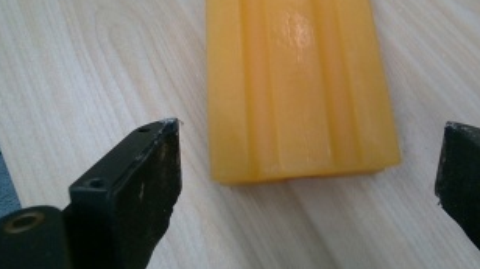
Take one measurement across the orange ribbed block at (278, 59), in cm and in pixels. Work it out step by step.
Real size ≈ 6.9 cm
Opposite edges: (207, 65), (378, 52)
Size in pixels = √((378 - 207)² + (65 - 52)²) = 171 px
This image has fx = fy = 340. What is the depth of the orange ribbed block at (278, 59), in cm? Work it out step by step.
Distance from the camera = focal length · real size / size in pixels = 340 · 6.9 / 171 = 13.7 cm
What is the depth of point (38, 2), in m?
0.182
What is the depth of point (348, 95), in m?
0.131
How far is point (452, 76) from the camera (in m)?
0.164
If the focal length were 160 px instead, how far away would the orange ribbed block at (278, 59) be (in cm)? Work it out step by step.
Distance from the camera = focal length · real size / size in pixels = 160 · 6.9 / 171 = 6.5 cm
